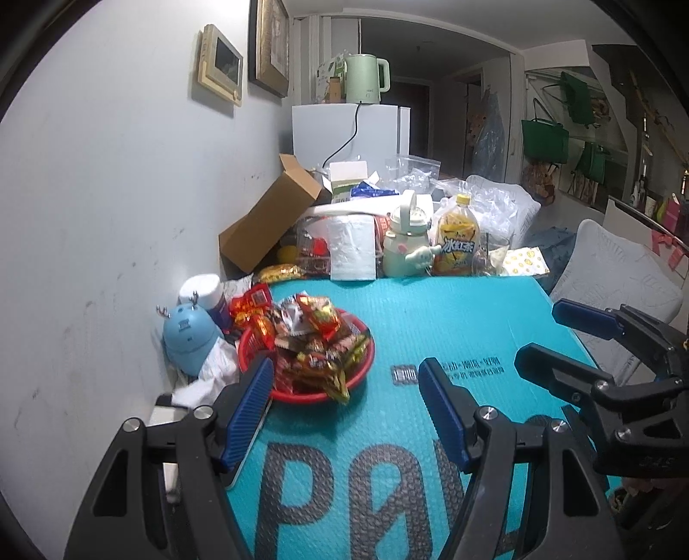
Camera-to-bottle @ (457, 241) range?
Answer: Looks like 52.0 cm.
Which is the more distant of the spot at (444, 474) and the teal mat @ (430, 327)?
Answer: The teal mat @ (430, 327) is farther.
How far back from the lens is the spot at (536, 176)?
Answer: About 153.3 cm from the camera.
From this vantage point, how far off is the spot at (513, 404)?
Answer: 29.5 cm from the camera.
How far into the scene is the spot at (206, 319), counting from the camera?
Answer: Roughly 33.4 cm from the viewpoint.
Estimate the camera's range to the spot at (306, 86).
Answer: 128.7 cm, roughly.
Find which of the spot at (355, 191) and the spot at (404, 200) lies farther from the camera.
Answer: Looks like the spot at (355, 191).
